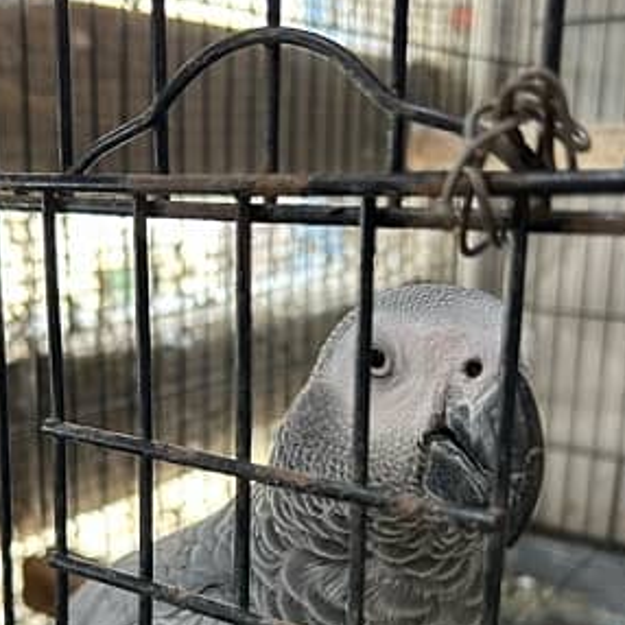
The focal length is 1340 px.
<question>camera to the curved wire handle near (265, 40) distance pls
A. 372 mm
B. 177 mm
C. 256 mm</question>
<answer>A.</answer>
